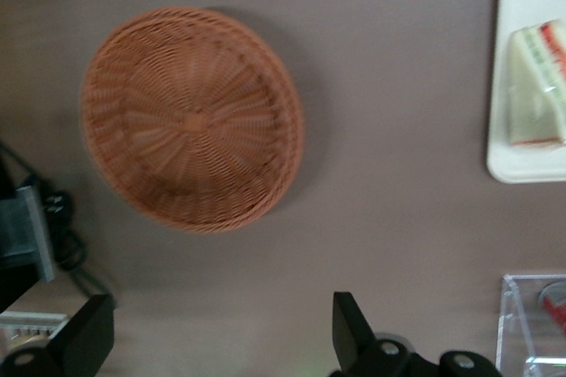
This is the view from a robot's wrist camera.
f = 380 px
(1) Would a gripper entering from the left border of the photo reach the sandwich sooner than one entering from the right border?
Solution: no
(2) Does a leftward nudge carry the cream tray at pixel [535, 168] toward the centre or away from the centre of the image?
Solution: toward the centre
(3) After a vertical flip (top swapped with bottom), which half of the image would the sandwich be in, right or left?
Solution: right
